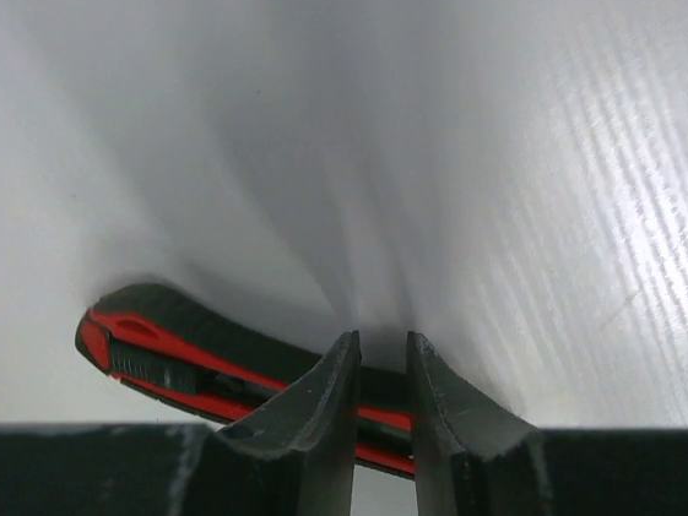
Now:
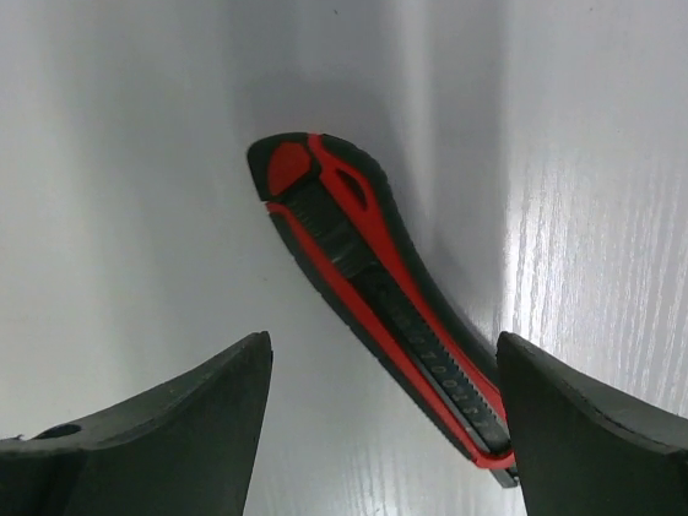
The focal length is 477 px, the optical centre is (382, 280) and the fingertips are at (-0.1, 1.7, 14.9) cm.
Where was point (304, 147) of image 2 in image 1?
[90, 321]
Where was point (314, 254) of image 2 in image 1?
[152, 387]
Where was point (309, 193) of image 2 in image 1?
[116, 349]
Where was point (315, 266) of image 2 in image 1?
[160, 394]
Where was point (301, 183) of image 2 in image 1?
[108, 346]
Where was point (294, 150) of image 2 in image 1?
[87, 326]
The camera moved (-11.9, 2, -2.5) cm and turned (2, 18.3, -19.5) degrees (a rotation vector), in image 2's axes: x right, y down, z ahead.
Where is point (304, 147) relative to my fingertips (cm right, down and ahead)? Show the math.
Same point in image 1: (90, 321)
Lens distortion: small
Without the rotation = (90, 321) rotated by (-2, -18.3, 19.5) degrees = (-178, 190)
Shift in x = -178 - 304 = -482 px
Pixels from centre = -178 - 382 = -560 px
Depth = (focal length * move right - pixels from centre * move ahead) / shift = (477 * (-11.9) - (-560) * (-2.5)) / (-482) = (-5676.3 - 1400) / (-482) = -7076.3 / (-482) = 14.7 cm
Right of the camera = (x - centre x) * depth / focal length = (304 - 382) * 14.7 / 477 = -2.4 cm
Down from the camera = (y - centre y) * depth / focal length = (147 - 280) * 14.7 / 477 = -4.1 cm
From the fingertips = (right, down, depth) - fingertips = (-2.4, -4.1, 14.7) - (-0.1, 1.7, 14.9) = (-2.3, -5.8, -0.2) cm
Between the fingers? no
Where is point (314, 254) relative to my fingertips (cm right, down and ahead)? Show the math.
Same point in image 1: (152, 387)
Lens distortion: small
Without the rotation = (152, 387) rotated by (-2, -18.3, 19.5) degrees = (-115, 299)
Shift in x = -115 - 314 = -429 px
Pixels from centre = -115 - 382 = -497 px
Depth = (focal length * move right - pixels from centre * move ahead) / shift = (477 * (-11.9) - (-497) * (-2.5)) / (-429) = (-5676.3 - 1242.5) / (-429) = -6918.8 / (-429) = 16.1 cm
Right of the camera = (x - centre x) * depth / focal length = (314 - 382) * 16.1 / 477 = -2.3 cm
Down from the camera = (y - centre y) * depth / focal length = (254 - 280) * 16.1 / 477 = -0.9 cm
From the fingertips = (right, down, depth) - fingertips = (-2.3, -0.9, 16.1) - (-0.1, 1.7, 14.9) = (-2.2, -2.6, 1.2) cm
Between the fingers? no
